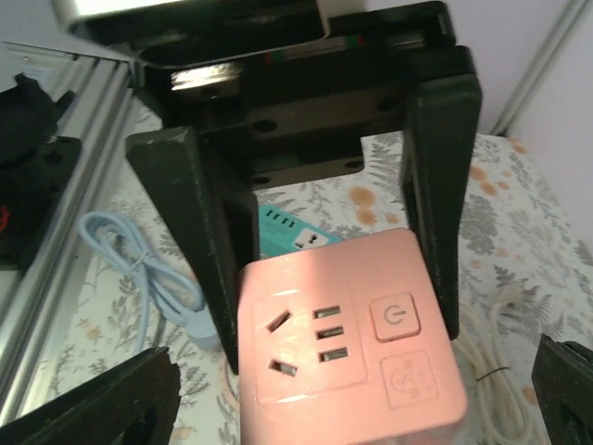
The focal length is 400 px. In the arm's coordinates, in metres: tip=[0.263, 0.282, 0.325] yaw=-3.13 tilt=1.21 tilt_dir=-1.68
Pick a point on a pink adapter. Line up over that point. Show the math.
Pink adapter: pixel (351, 380)
Going straight down, the gripper lands at: (354, 383)
Offset right in the picture ≈ -0.001 m
Offset up in the picture ≈ 0.001 m
Picture right, in the arm's axes = (cos(yaw), sin(yaw)) = (cos(-3.13), sin(-3.13)) = (-1.000, -0.012)
Picture up, in the arm's axes = (-sin(yaw), cos(yaw)) = (0.012, -1.000)
Move = offset right × picture right + offset up × picture up = -0.001 × (-1.000, -0.012) + 0.001 × (0.012, -1.000) = (0.001, -0.001) m
Target = tip + move = (0.263, 0.282) + (0.001, -0.001) = (0.264, 0.281) m
Length of the move = √(0.001² + (-0.001)²) = 0.001 m
Already lined up (within 0.02 m)? 0.001 < 0.02, so yes
